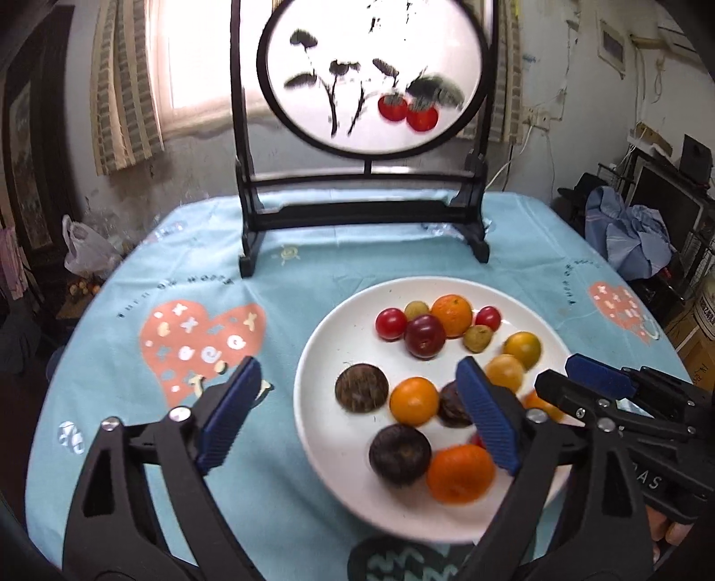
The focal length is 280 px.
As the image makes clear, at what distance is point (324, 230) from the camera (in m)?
0.438

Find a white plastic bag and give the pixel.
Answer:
(85, 250)

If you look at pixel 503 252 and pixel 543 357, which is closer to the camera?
pixel 543 357

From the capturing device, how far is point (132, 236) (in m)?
0.884

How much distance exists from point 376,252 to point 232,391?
32.2 centimetres

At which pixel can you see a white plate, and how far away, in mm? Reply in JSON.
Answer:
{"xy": [331, 340], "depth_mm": 243}

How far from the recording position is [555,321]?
0.277 m

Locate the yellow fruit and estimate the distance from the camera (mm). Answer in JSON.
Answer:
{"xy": [505, 371], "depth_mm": 190}

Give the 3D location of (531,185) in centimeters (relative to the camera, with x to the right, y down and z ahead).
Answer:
(79.3, -44.7, 101.2)

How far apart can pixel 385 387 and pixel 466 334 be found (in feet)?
0.323

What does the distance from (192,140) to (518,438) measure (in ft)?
3.780

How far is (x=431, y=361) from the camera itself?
9.73 inches

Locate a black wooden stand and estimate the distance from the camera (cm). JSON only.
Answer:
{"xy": [362, 210], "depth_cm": 39.7}

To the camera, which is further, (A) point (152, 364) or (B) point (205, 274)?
(B) point (205, 274)

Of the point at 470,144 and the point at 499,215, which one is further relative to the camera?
the point at 470,144

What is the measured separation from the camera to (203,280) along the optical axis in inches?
13.02

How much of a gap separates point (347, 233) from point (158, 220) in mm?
1020

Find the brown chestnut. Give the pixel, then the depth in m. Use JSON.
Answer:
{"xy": [361, 387], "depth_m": 0.204}

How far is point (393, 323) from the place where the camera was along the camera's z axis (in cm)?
25.3

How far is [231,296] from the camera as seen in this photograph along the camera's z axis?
1.006 feet

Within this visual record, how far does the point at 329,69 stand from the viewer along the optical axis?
0.273 metres

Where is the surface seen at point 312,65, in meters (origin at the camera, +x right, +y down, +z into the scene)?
(-0.058, -0.282, 0.270)
